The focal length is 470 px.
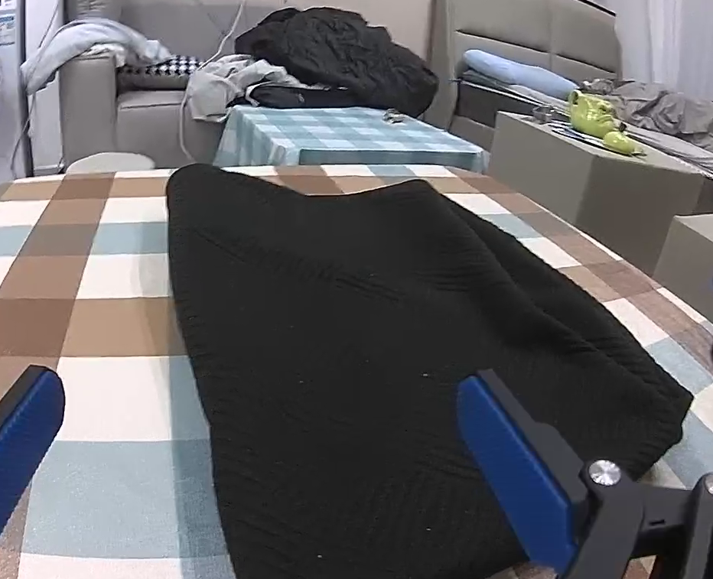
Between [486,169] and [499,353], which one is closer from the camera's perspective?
[499,353]

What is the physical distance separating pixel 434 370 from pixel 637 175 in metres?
0.79

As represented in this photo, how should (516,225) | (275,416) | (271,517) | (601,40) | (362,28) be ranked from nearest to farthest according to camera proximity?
(271,517), (275,416), (516,225), (362,28), (601,40)

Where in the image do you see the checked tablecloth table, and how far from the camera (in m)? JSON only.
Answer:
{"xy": [58, 304], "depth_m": 0.271}

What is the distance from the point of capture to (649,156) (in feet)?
3.03

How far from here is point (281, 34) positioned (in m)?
1.72

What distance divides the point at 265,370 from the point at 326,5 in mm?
2632

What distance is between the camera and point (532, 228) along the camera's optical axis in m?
0.49

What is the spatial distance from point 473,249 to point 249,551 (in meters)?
0.26

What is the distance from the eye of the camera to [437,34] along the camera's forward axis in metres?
2.58

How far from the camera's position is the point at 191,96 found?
1.48m

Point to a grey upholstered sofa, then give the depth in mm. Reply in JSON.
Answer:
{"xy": [150, 102], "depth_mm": 1496}

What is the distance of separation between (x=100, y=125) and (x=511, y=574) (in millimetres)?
1764

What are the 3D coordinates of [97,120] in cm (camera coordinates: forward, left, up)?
(143.7, 91.8, 60.7)

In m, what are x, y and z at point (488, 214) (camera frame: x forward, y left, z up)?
(0.513, -0.150, 0.080)

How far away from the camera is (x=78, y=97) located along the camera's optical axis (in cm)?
137.4

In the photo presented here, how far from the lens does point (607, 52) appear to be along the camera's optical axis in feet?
9.96

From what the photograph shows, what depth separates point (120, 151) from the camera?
1.52 metres

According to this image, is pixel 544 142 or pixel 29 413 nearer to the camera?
pixel 29 413
